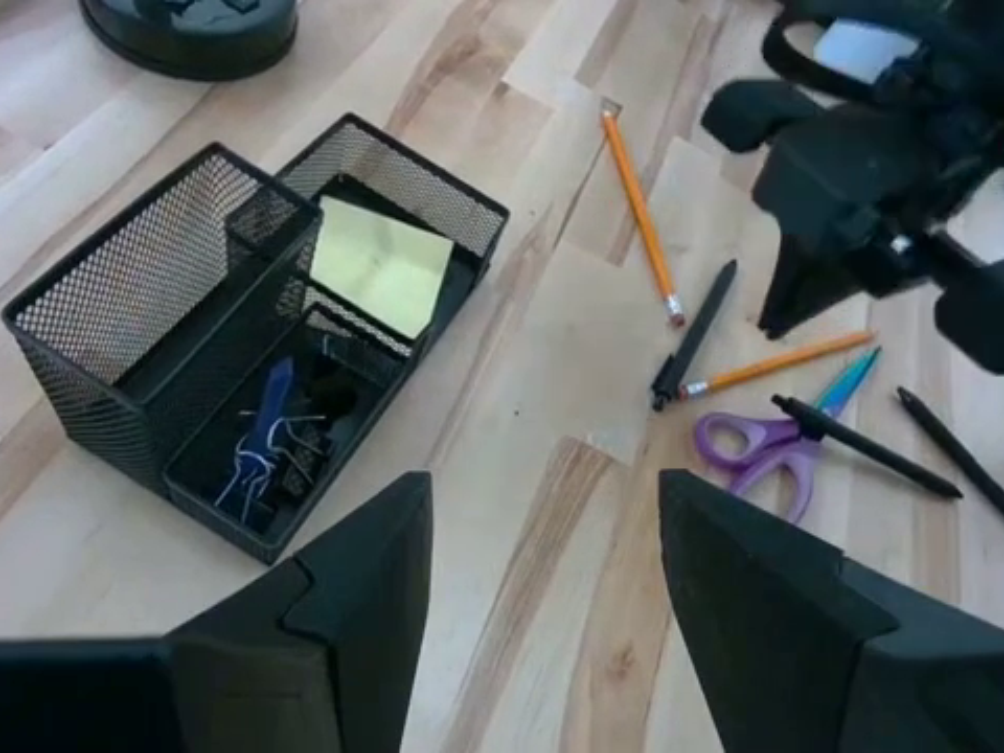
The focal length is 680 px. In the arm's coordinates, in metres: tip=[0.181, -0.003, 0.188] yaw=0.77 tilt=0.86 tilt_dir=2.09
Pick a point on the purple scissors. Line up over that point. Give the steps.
Purple scissors: pixel (848, 381)
Spot straight below the gripper: (380, 642)
Error right in the image ≈ 0.254 m
Error up in the image ≈ 0.145 m
Image right, in the arm's axes = (cos(yaw), sin(yaw)) = (cos(0.77), sin(0.77)) = (0.718, 0.696)
Image up, in the arm's axes = (-sin(yaw), cos(yaw)) = (-0.696, 0.718)
Move = error right · image right + error up · image up = 0.254 · (0.718, 0.696) + 0.145 · (-0.696, 0.718) = (0.081, 0.281) m
New position = tip + move = (0.181, -0.003) + (0.081, 0.281) = (0.262, 0.278) m
Distance to move = √(0.081² + 0.281²) = 0.292 m
Already lined up (within 0.02 m)? 0.292 ≥ 0.02, so no
